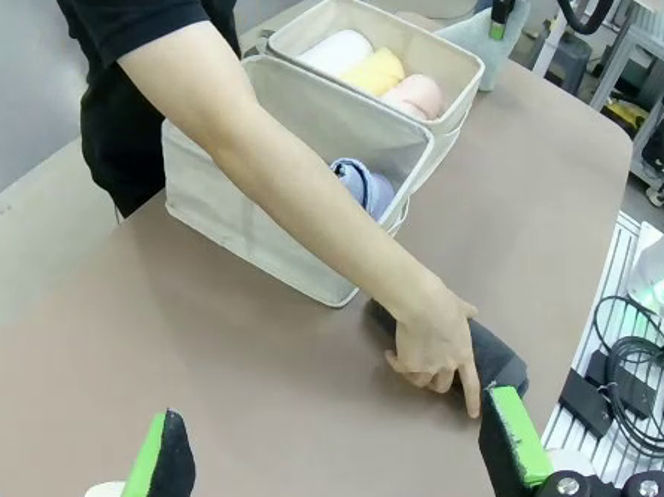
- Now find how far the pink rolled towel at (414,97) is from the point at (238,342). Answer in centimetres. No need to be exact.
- About 47 cm
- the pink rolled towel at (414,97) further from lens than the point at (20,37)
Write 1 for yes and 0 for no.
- 0
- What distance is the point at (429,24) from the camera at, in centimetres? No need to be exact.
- About 112 cm
